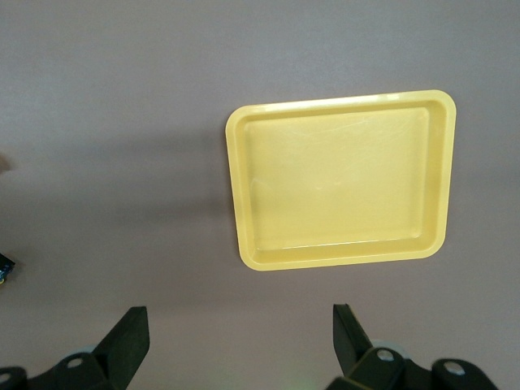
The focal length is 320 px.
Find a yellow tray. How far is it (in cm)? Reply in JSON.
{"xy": [340, 180], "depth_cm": 50.4}
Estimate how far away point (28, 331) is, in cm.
58.2
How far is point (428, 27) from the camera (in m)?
0.439
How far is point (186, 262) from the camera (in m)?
0.543
